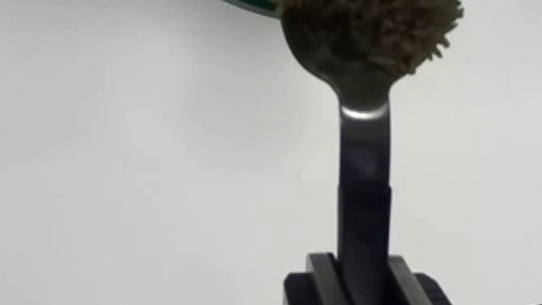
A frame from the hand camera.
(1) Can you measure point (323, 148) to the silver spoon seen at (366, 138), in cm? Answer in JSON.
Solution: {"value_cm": 17.2}
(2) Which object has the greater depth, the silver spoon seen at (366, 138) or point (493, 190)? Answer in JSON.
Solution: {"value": "point (493, 190)"}
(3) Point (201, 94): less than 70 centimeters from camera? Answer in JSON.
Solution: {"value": true}
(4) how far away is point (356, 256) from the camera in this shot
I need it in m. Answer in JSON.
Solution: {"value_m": 0.153}
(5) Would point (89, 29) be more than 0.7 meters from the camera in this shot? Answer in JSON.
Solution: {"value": false}
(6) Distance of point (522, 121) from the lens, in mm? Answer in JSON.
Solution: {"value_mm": 314}
